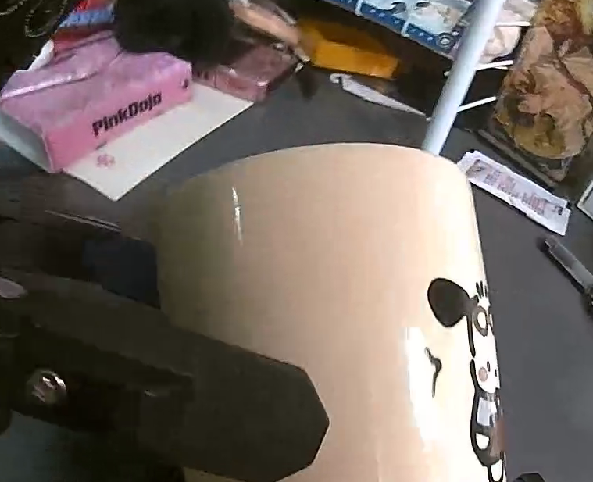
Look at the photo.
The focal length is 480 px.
Who is nearer to the camera, the point at x=534, y=383 or the point at x=218, y=105?
Answer: The point at x=534, y=383
How distant is the point at x=243, y=213 from the pink box near x=111, y=105? Give it in centimetres. If something is missing from the image, reply 'None'.
Answer: About 20.7 cm
Is the camera closer to the point at x=384, y=104 than to the point at x=410, y=191? Yes or no?
Answer: No
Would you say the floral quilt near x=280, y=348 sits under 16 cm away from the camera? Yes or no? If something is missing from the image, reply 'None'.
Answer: None
